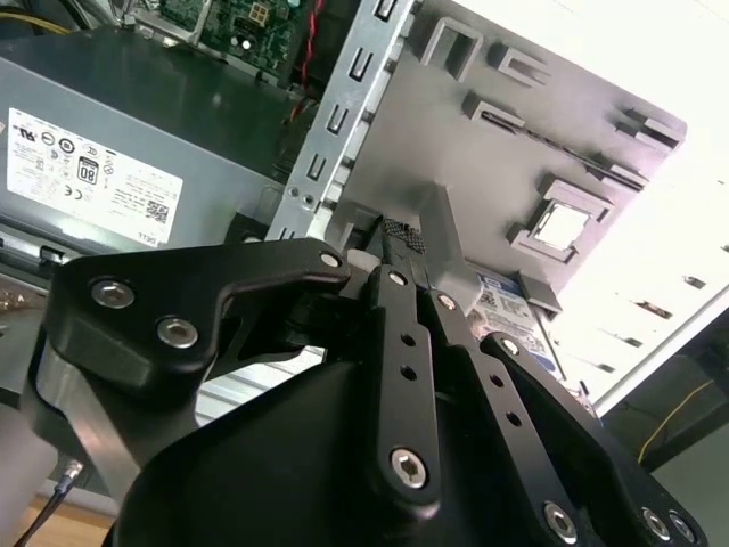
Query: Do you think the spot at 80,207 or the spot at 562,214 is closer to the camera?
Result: The spot at 80,207 is closest.
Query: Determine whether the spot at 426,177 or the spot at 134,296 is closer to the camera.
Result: The spot at 134,296 sits closer.
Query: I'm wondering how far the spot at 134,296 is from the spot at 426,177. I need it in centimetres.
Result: Just about 30.8 centimetres.
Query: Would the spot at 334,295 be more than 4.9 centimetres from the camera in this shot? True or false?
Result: true
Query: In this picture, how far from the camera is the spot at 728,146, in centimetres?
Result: It's about 34.5 centimetres away.
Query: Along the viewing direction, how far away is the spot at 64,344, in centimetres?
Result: Depth: 7.1 centimetres.
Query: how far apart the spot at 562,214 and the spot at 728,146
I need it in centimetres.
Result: approx 13.5 centimetres
